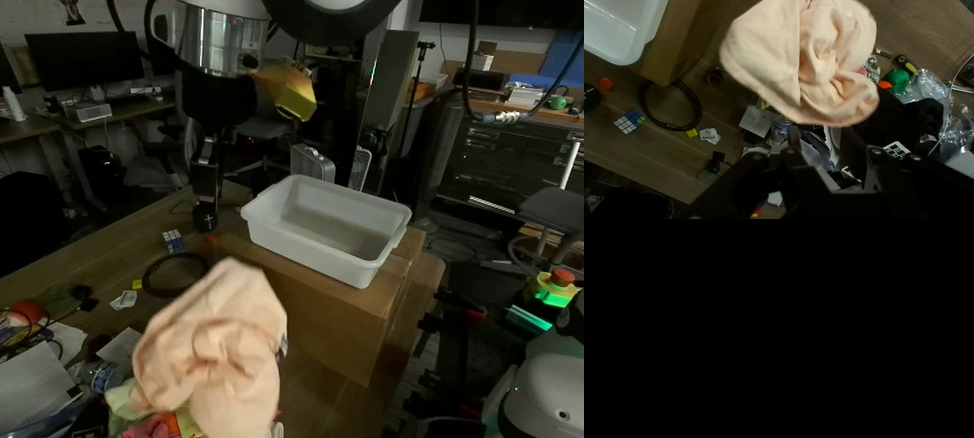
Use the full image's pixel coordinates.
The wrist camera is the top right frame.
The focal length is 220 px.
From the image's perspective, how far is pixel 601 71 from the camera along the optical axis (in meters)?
0.752

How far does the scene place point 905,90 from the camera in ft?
2.164

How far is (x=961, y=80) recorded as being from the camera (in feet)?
2.327

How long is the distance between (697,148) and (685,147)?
0.048 metres

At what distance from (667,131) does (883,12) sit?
2.774 ft

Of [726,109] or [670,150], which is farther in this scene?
[670,150]

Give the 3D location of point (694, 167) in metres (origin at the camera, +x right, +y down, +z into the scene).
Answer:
(-0.364, 0.243, 0.955)

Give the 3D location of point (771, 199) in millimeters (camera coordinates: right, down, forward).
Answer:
(-38, 400, 1015)

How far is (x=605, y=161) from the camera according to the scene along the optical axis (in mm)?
956

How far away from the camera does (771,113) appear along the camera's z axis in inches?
30.25

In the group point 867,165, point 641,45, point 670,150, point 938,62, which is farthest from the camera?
point 670,150

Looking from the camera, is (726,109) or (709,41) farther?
(726,109)

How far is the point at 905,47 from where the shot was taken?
67.5cm

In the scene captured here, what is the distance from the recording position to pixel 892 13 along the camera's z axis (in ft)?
2.077

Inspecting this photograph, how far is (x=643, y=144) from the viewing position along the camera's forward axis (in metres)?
0.900

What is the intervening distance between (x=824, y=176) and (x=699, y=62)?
61.5 centimetres

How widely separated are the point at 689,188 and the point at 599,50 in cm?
83.2
